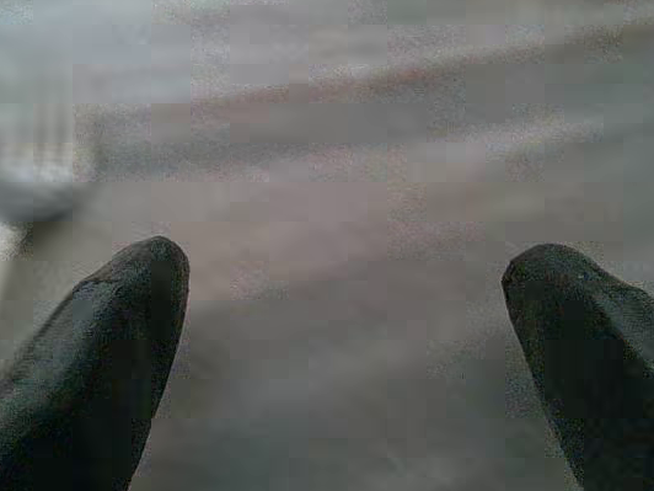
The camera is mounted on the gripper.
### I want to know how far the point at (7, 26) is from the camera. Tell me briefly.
The camera is separated from the point at (7, 26) by 21.5cm.

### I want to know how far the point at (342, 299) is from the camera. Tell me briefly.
The camera is separated from the point at (342, 299) by 11.4cm.

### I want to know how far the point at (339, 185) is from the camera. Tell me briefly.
The camera is separated from the point at (339, 185) by 14.1cm.

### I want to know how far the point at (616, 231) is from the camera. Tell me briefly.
The camera is separated from the point at (616, 231) by 12.7cm.

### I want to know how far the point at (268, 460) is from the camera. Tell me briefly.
The camera is separated from the point at (268, 460) by 9.0cm.

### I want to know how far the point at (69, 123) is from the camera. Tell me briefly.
The camera is separated from the point at (69, 123) by 16.0cm.

